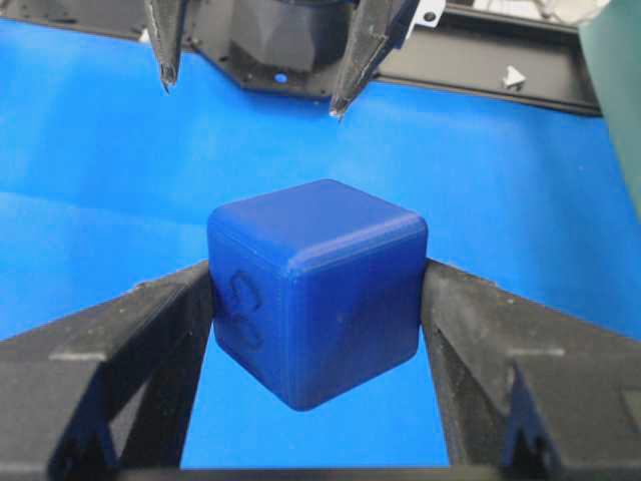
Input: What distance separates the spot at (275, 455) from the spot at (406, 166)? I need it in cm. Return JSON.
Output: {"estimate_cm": 30.9}
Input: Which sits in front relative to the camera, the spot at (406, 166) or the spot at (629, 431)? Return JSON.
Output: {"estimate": "spot at (629, 431)"}
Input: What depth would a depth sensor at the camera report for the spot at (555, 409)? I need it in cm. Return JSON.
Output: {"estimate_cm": 7.8}
